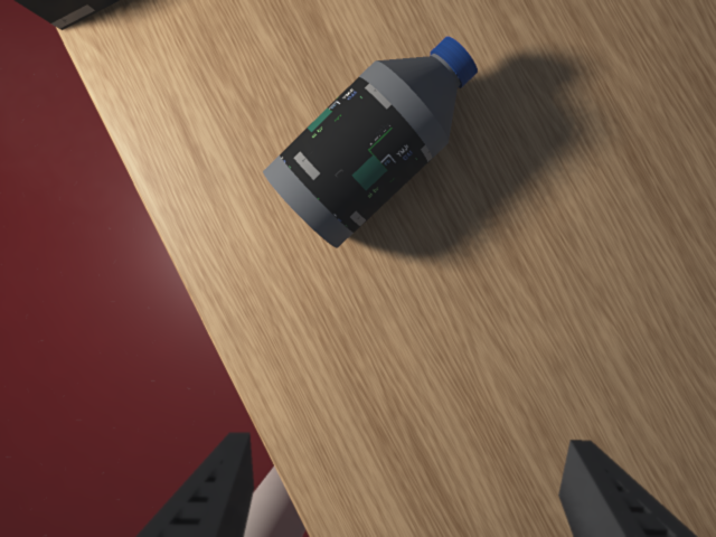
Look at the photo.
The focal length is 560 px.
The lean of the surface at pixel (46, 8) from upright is 0 deg.
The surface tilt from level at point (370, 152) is 20 deg.
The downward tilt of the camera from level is 82 deg.
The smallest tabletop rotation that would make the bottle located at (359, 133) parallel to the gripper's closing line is 44 deg.
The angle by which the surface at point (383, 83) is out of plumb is 68 deg.
